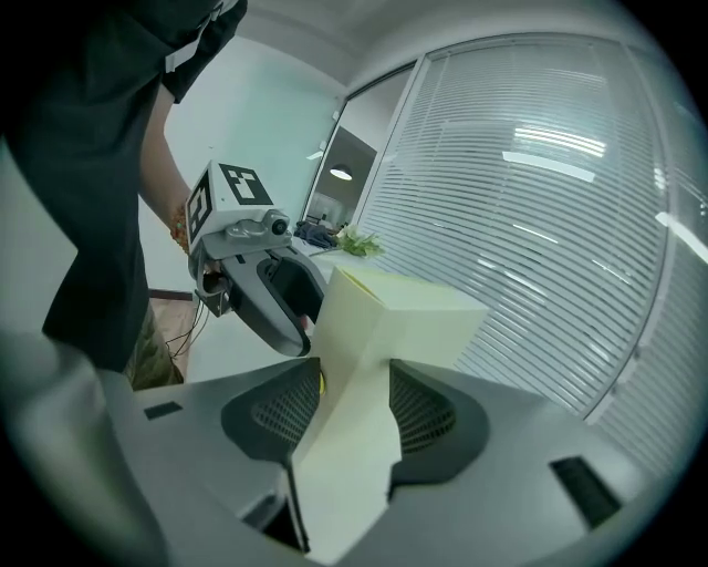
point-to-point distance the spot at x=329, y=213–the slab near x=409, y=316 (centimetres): 218.9
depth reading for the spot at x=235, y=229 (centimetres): 12.8
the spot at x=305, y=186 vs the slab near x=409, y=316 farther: spot at x=305, y=186
